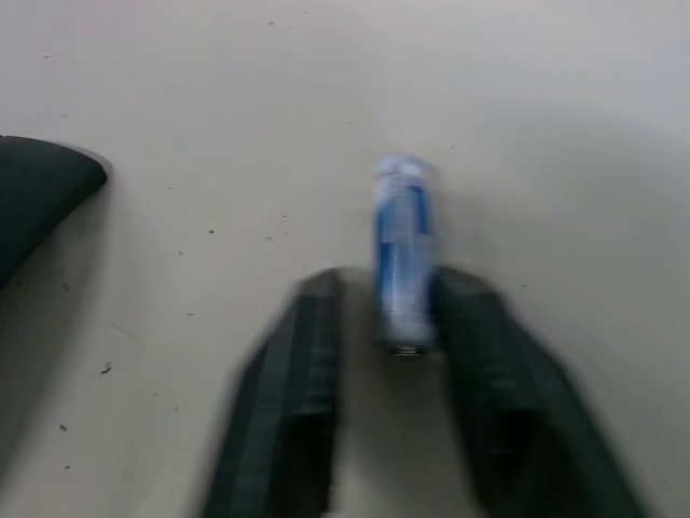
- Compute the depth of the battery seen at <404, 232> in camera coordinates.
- About 9.9 cm.
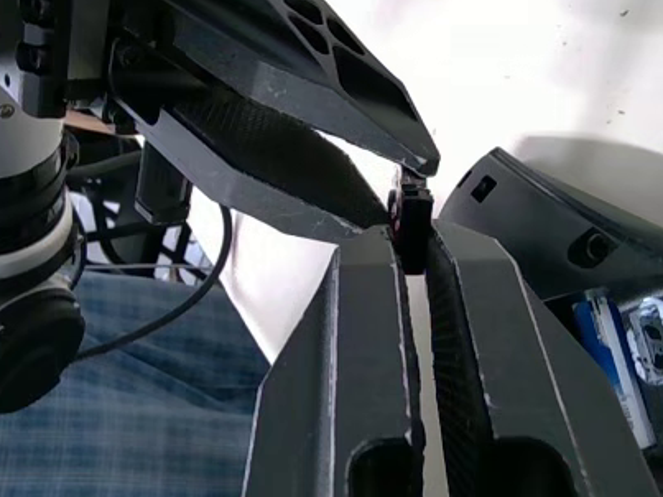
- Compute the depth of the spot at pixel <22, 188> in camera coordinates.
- About 24.4 cm.
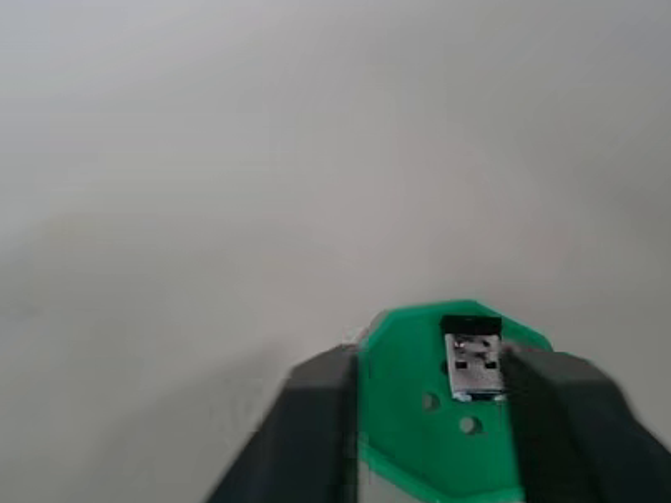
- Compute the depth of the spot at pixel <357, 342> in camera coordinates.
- About 14.7 cm.
